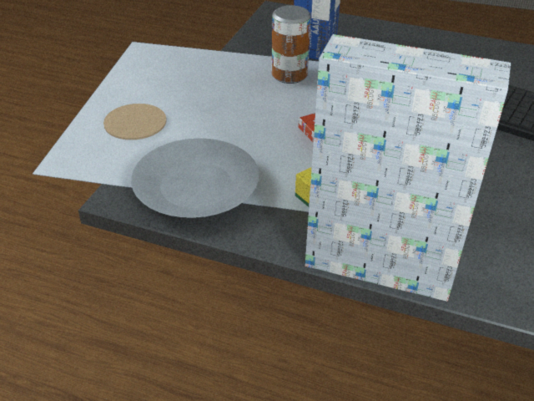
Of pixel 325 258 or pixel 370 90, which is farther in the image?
pixel 325 258

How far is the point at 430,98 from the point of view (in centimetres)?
64.3

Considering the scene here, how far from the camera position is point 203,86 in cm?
118.0

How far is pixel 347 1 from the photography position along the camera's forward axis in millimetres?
3546

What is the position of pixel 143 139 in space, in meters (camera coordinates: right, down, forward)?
(-0.197, -0.096, 1.054)

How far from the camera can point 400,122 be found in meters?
0.670

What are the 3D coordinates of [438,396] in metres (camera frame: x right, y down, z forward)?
(0.442, 0.505, 1.705)

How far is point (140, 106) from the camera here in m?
1.121

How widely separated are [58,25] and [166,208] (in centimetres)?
269.6

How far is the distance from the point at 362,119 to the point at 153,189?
37.8 centimetres

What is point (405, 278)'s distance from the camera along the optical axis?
803 millimetres

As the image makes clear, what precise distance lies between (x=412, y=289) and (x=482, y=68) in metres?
0.293

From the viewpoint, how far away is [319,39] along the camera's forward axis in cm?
123.2

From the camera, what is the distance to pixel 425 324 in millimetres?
1883

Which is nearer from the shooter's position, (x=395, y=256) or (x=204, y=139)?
(x=395, y=256)

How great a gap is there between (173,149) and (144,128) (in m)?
0.095

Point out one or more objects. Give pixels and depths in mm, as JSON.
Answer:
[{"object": "coaster", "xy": [134, 121], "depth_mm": 1086}, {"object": "plate", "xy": [194, 177], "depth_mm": 976}]

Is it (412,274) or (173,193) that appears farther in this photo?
(173,193)
